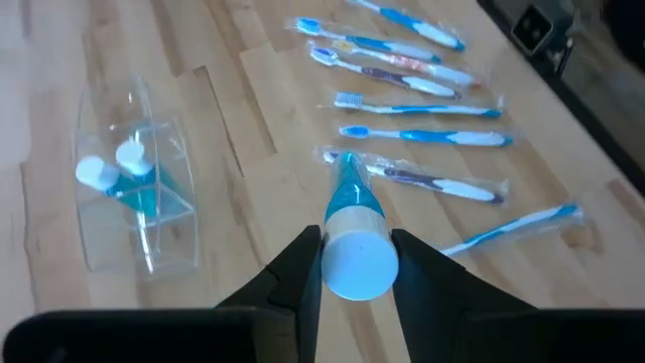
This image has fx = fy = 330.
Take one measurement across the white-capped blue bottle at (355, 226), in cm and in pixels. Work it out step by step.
Real span ≈ 1.9 cm
Edge pixels: (325, 226), (386, 226)
Apparent span = 386 - 325 = 61 px
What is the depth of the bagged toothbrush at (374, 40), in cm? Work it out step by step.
Real span ≈ 20.9 cm
Edge pixels: (288, 21), (441, 55)
Apparent span = √((441 - 288)² + (55 - 21)²) = 157 px
Depth = focal length · real span / apparent span = 330 · 20.9 / 157 = 43.9 cm
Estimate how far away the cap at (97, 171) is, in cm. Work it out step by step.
Real span ≈ 2.4 cm
Edge pixels: (90, 186), (103, 160)
Apparent span = √((103 - 90)² + (186 - 160)²) = 29 px
Depth = focal length · real span / apparent span = 330 · 2.4 / 29 = 27.3 cm
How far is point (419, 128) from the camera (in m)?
0.374
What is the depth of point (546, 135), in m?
0.367
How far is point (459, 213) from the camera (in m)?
0.338
